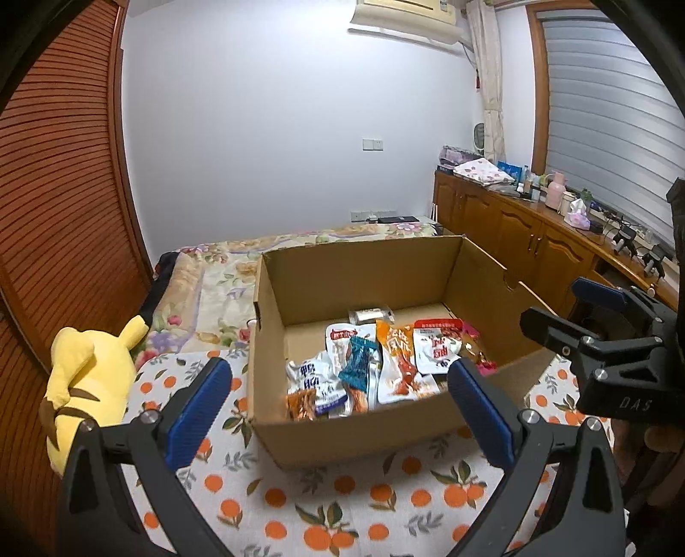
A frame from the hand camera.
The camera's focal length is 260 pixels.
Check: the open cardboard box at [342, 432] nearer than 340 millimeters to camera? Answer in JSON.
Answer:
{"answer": true}
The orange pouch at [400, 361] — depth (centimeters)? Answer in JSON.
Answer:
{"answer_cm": 30}
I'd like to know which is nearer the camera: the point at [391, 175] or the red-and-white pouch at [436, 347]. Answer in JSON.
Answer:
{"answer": "red-and-white pouch at [436, 347]"}
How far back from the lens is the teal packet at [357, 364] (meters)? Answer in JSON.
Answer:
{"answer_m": 0.29}
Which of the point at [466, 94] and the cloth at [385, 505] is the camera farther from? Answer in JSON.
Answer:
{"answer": "point at [466, 94]"}
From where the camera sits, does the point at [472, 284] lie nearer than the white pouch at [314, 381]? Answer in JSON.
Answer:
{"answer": false}
